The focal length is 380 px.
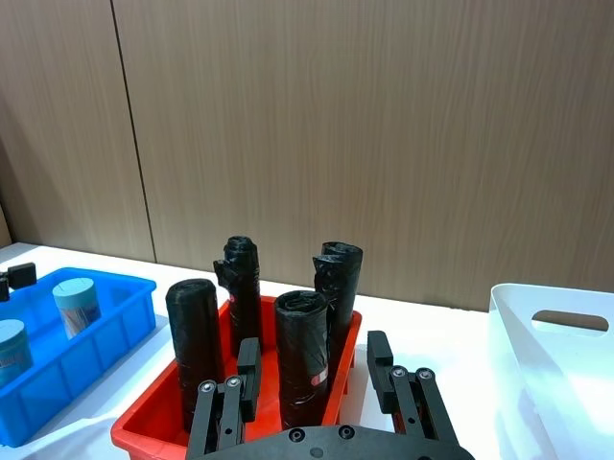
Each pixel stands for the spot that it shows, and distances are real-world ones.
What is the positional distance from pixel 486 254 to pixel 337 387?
0.323m

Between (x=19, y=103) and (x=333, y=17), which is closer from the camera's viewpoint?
(x=333, y=17)

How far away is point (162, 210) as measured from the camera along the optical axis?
700mm

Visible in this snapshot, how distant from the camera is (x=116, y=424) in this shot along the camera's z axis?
311 millimetres

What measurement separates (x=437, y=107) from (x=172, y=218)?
48.9 centimetres

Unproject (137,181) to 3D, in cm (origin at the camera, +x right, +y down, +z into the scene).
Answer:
(-31.0, -9.0, 69.6)

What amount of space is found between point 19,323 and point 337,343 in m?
0.360

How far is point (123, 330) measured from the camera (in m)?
0.487

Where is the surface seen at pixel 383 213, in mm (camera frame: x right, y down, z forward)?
(117, -26, 570)

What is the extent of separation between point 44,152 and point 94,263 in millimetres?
238

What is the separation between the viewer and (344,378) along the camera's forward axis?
1.169 feet

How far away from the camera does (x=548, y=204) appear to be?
48.7 cm

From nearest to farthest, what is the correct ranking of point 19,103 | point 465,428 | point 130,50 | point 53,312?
point 465,428 < point 53,312 < point 130,50 < point 19,103

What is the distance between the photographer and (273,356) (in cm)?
48.7

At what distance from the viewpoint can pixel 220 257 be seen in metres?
0.698

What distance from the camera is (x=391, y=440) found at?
9.6cm

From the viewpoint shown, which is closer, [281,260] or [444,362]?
[444,362]

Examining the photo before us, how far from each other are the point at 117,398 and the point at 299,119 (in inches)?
17.07

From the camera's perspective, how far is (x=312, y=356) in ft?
1.020

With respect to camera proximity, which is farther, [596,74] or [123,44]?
[123,44]

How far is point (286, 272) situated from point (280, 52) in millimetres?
354

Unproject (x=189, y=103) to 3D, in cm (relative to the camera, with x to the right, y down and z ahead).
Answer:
(-18.9, -20.6, 61.2)

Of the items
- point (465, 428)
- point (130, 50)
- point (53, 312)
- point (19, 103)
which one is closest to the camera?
point (465, 428)
